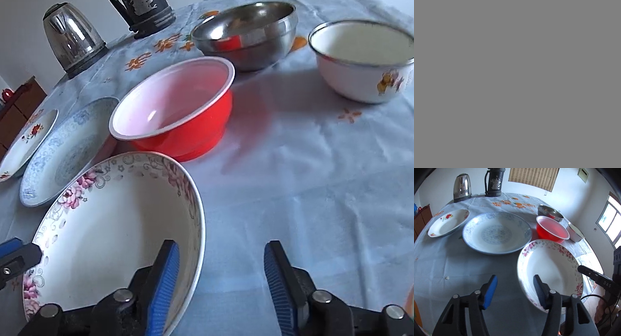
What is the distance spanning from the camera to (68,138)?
34.0 cm

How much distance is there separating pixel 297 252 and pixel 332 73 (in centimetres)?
14.3

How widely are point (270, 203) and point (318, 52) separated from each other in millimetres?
127

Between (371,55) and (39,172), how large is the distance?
0.439 metres

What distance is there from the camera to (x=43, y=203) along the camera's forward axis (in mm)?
224

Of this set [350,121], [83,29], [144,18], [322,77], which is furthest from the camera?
[83,29]

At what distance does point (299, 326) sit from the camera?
6.2 cm

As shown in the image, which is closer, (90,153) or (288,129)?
(288,129)

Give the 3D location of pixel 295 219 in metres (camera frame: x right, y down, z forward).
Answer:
(0.055, 0.032, 0.150)

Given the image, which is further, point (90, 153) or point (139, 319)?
point (90, 153)

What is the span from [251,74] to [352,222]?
20.5cm

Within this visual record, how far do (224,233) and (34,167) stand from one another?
30.1 cm

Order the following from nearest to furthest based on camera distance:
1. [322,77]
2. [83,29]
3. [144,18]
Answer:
[322,77]
[144,18]
[83,29]

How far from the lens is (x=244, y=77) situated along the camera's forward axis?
0.912 feet

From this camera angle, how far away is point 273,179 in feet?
0.576

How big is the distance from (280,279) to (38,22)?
2.620 m

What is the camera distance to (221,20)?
0.994ft

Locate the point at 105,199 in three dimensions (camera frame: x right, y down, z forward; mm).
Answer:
(-93, 27, 218)

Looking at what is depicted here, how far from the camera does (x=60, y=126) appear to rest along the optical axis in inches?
13.39

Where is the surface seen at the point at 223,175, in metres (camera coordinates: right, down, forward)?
(0.012, 0.006, 0.195)

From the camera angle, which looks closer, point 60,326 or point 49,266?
point 60,326

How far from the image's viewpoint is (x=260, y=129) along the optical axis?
0.212 m

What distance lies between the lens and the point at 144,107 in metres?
0.241
